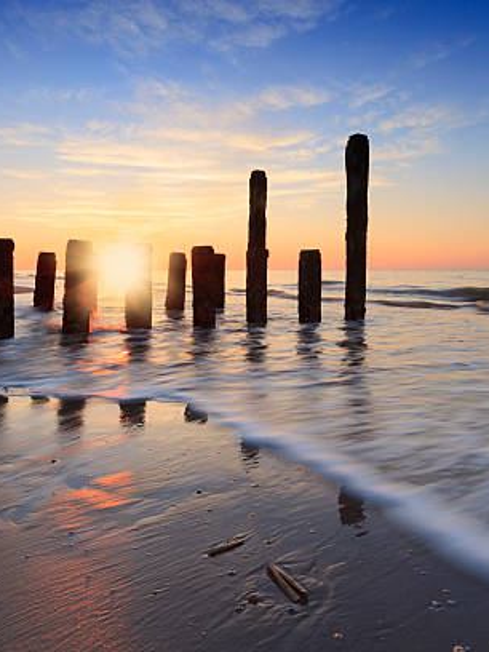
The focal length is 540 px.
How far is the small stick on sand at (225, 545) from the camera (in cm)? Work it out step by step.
Edges: (205, 556), (250, 535)
Physical size ≈ 19.2 cm
Apparent size = √((250 − 205)² + (556 − 535)²) = 50 px
Depth = focal length × physical size / apparent size = 540 × 19.2 / 50 = 207.4 cm
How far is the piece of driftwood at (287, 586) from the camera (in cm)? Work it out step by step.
Edges: (266, 566), (306, 603)
Physical size ≈ 18.4 cm
Apparent size = √((306 − 266)² + (603 − 566)²) = 54 px
Depth = focal length × physical size / apparent size = 540 × 18.4 / 54 = 184.0 cm
